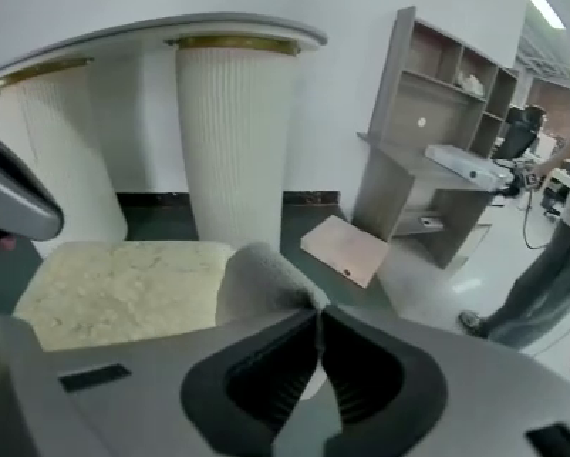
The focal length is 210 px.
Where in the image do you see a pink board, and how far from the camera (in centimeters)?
(344, 247), 92.1 centimeters

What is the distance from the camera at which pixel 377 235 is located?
3.422 ft

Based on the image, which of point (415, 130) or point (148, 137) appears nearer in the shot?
point (148, 137)

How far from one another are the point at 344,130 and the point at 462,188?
2.104ft

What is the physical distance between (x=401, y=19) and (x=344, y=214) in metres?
1.119

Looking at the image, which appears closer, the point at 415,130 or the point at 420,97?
the point at 420,97

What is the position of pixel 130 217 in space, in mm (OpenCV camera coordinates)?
(-834, -39, 1059)

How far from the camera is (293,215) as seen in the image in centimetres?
115.7

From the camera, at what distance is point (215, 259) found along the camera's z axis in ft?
1.065

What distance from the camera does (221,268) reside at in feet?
1.035

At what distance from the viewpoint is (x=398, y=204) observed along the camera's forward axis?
849 millimetres

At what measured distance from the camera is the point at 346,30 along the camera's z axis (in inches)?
26.44

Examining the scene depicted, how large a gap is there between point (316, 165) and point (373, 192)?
33.8 cm

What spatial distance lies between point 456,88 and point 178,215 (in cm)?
161.3

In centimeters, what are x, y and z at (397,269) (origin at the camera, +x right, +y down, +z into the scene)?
(74.3, 29.6, 132.7)

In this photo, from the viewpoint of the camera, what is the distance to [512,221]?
1.760 meters

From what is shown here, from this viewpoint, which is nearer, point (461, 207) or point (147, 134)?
point (147, 134)

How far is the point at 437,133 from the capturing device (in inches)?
41.03
